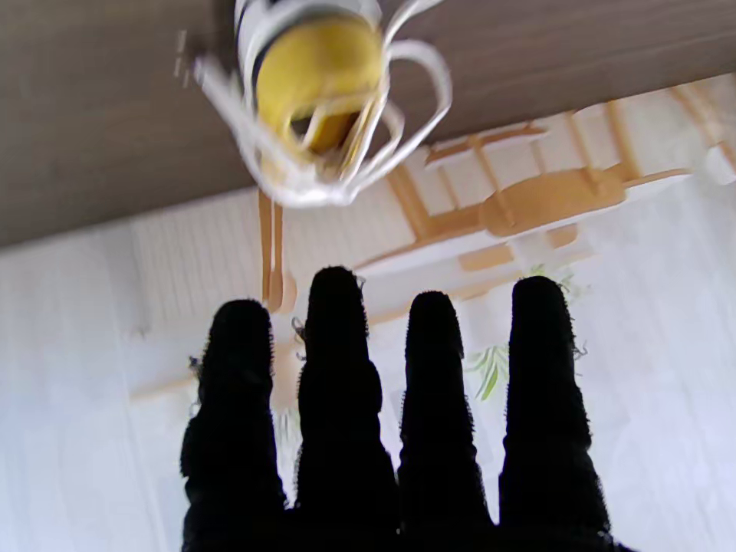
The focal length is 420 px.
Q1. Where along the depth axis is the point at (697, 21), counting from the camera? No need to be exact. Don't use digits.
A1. thirty centimetres

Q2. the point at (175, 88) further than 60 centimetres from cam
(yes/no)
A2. no

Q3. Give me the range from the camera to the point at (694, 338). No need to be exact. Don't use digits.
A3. forty-five centimetres

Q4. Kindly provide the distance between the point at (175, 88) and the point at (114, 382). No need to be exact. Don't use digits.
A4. twenty-nine centimetres

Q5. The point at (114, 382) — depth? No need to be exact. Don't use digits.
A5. forty centimetres

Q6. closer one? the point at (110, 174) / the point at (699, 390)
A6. the point at (110, 174)

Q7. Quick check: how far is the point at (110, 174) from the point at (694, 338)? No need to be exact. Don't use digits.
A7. fifty-nine centimetres

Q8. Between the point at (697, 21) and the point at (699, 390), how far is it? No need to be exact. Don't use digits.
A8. thirty-seven centimetres

